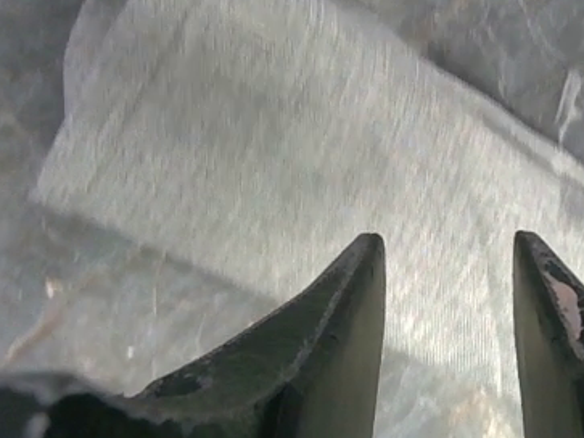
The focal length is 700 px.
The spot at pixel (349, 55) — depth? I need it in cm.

I'd estimate 18.4 cm.

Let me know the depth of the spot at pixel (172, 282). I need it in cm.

Maybe 21.6 cm.

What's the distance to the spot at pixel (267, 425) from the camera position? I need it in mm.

61 mm or so.

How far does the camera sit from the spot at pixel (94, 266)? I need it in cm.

20.9 cm or so.

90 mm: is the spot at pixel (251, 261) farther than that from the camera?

yes

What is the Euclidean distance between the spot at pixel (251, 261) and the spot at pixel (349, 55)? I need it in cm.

It's about 6.4 cm.

